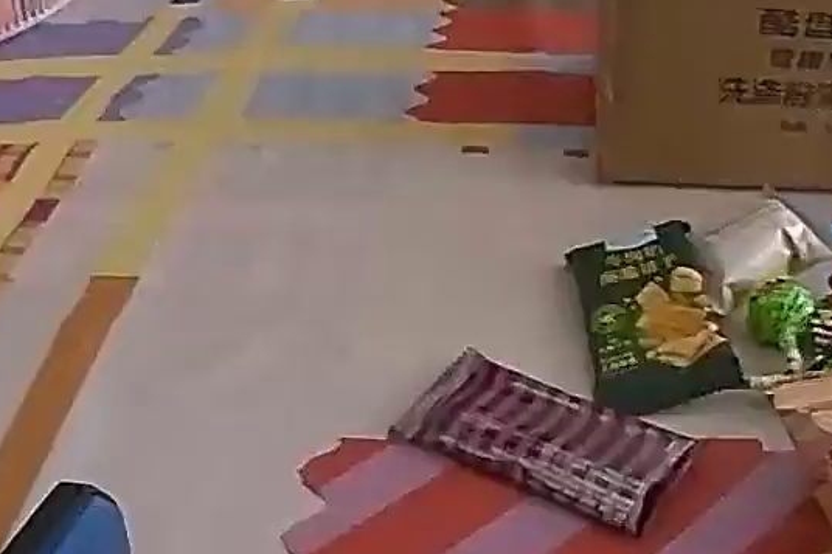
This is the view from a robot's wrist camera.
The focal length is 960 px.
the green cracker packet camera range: 13 in
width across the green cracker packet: 2 in
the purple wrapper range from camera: 13 in
